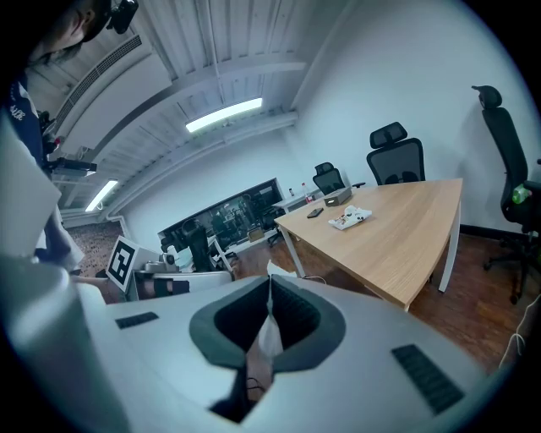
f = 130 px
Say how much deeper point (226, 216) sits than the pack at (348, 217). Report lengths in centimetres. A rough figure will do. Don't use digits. Two hundred sixty-six centimetres
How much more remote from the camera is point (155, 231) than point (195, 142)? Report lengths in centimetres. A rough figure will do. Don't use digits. Forty-four centimetres
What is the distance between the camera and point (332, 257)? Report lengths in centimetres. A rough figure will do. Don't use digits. Thirty-six centimetres
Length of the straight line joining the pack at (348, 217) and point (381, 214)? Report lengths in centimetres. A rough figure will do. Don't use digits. Fifteen centimetres
